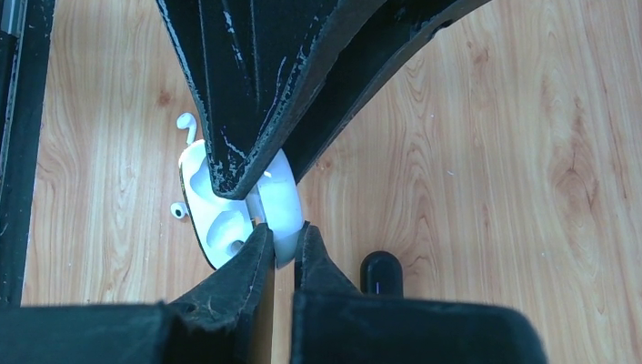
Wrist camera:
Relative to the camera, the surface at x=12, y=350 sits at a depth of 3.0 centimetres.
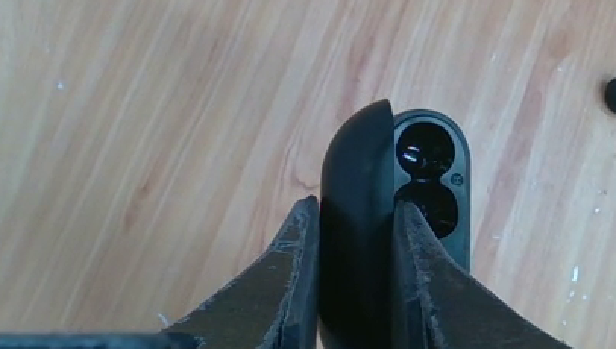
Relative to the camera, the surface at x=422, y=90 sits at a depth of 35.4 centimetres.
